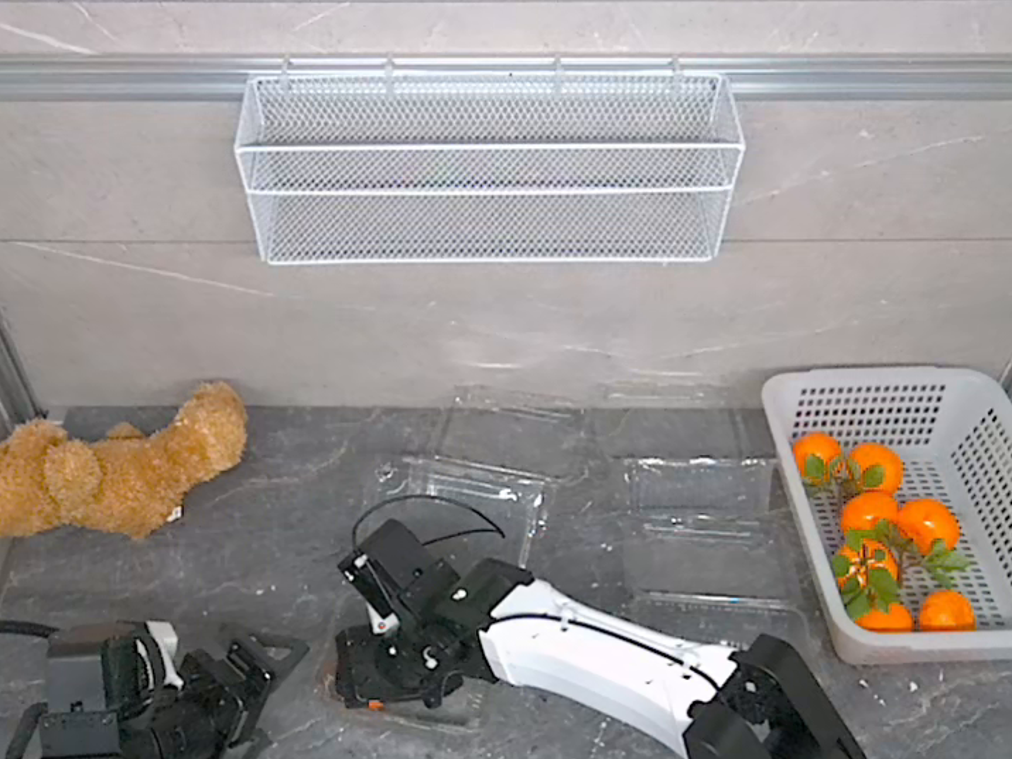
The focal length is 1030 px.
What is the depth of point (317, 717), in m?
0.976
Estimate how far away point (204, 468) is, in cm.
103.0
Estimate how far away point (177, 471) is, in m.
1.030
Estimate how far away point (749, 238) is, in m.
1.077
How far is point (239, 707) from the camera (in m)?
0.751
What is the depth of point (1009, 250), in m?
1.103
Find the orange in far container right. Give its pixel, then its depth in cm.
(940, 609), 98.4 cm
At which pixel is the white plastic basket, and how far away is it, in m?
(929, 519), 1.048 m
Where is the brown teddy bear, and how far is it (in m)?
(44, 474), 0.988 m
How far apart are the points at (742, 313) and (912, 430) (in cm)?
23.4
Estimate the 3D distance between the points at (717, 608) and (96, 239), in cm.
74.5
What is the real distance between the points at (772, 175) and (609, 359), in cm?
28.3
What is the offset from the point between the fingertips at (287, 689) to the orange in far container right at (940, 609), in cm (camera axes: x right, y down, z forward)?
60.2, -5.3, 12.3
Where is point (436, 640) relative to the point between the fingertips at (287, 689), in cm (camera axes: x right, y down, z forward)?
12.9, -5.7, -12.8
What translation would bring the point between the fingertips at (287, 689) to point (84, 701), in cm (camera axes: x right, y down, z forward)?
-9.7, -2.7, -19.5
